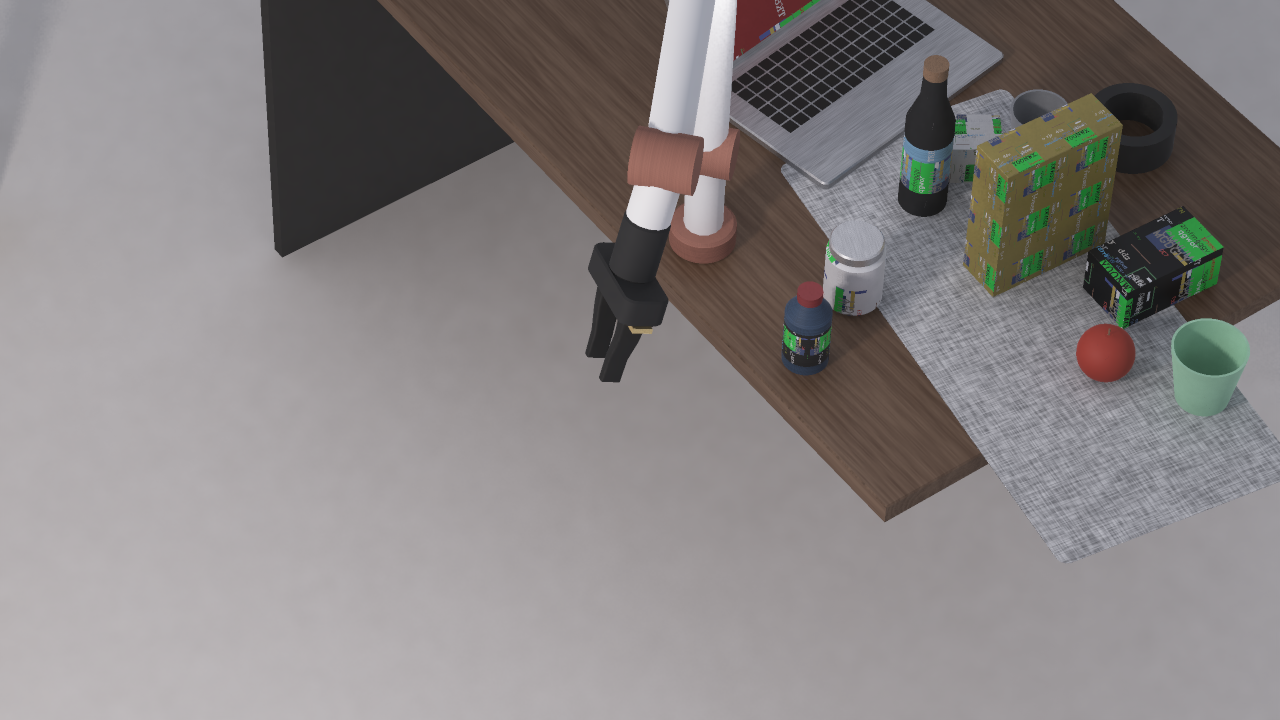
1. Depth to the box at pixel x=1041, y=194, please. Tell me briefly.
I'd estimate 16.6 ft.
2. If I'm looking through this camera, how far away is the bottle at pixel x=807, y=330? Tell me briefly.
Somewhere near 16.4 ft.
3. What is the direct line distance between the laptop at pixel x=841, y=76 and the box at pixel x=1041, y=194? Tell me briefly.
It comes to 1.4 ft.
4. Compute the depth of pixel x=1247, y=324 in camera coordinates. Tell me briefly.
Looks like 20.1 ft.
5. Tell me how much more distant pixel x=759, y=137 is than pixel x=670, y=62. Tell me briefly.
That's about 2.7 ft.
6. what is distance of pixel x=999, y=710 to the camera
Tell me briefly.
It's about 18.6 ft away.
